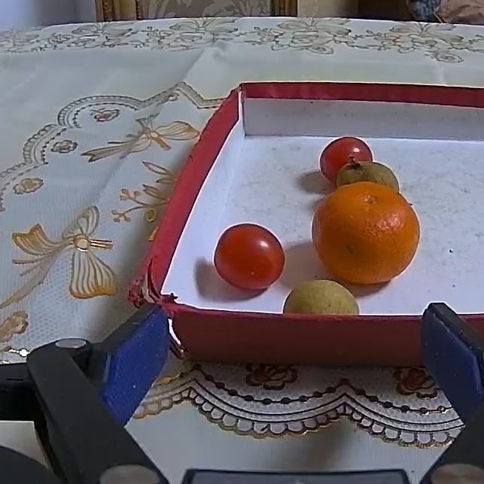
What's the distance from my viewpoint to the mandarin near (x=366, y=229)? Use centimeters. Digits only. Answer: 21.9
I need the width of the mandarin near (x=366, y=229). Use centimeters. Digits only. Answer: 4.4
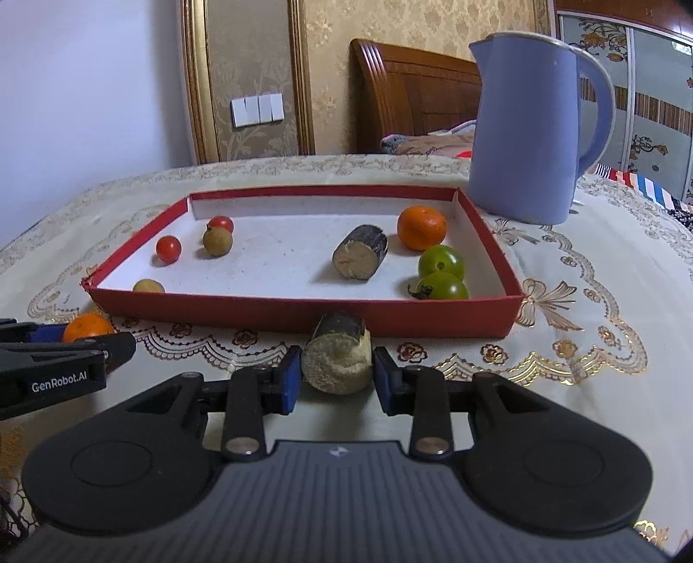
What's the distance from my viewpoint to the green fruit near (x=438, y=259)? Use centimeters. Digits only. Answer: 21.6
